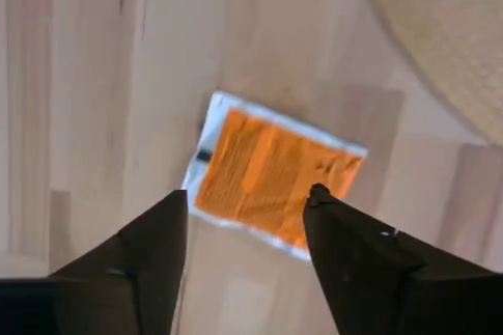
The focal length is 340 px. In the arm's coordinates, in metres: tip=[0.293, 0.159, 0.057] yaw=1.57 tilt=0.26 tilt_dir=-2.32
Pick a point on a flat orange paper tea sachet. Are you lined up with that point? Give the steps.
Flat orange paper tea sachet: at (272, 180)
Where the gripper would land: (263, 165)
Offset right in the picture ≈ 0.004 m
Offset up in the picture ≈ -0.008 m
Picture right, in the arm's axes = (cos(yaw), sin(yaw)) = (cos(1.57), sin(1.57)) = (0.001, 1.000)
Picture up, in the arm's axes = (-sin(yaw), cos(yaw)) = (-1.000, 0.001)
Move = offset right * picture right + offset up * picture up = 0.004 * (0.001, 1.000) + (-0.008) * (-1.000, 0.001) = (0.008, 0.004) m
Target = tip + move = (0.293, 0.159) + (0.008, 0.004) = (0.301, 0.163) m
Distance to move = sqrt(0.008^2 + 0.004^2) = 0.009 m
Lined up (within 0.02 m)? 0.009 < 0.02, so yes
